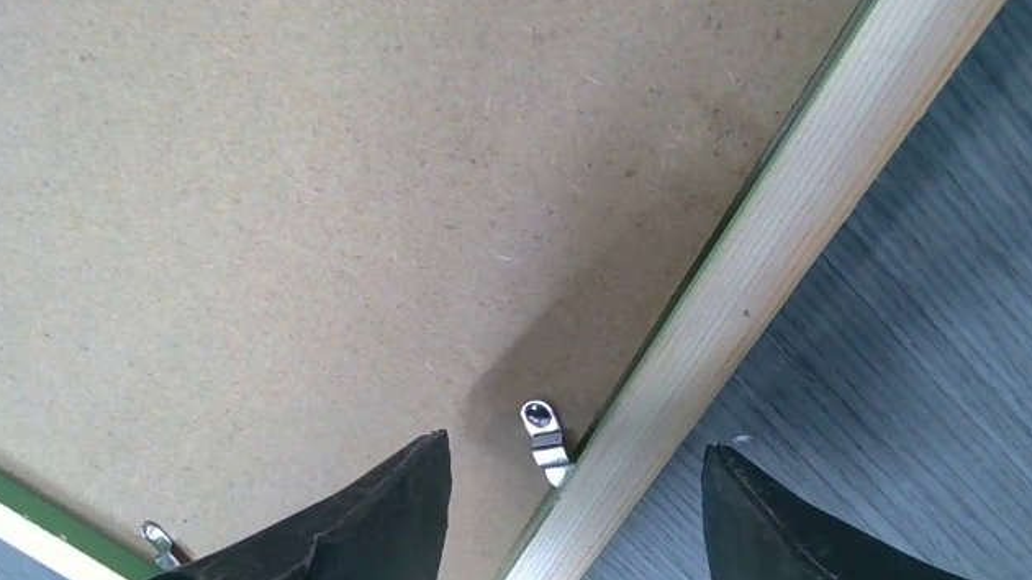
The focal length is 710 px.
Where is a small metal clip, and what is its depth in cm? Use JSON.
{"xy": [538, 415], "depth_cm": 16.3}
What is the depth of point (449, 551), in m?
0.188
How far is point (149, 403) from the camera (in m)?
0.190
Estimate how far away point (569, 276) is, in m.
0.149
